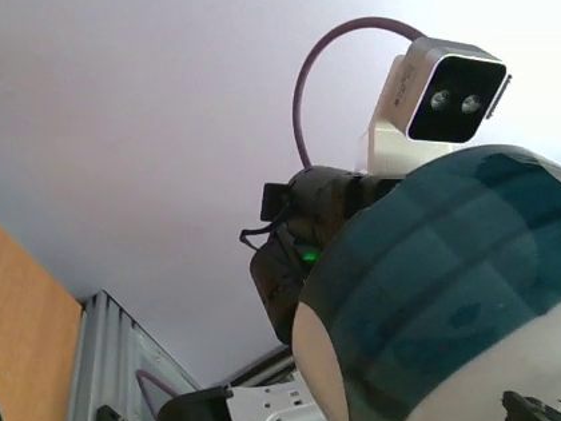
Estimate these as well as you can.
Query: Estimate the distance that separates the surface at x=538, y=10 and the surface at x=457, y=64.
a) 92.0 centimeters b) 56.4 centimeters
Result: b
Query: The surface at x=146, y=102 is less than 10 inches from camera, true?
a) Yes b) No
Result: b
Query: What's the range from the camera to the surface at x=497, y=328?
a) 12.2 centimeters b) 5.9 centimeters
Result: a
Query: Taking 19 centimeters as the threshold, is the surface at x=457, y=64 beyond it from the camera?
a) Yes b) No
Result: a
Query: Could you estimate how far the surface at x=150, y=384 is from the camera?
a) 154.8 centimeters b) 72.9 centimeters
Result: b
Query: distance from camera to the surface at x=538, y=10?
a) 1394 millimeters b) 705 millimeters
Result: b
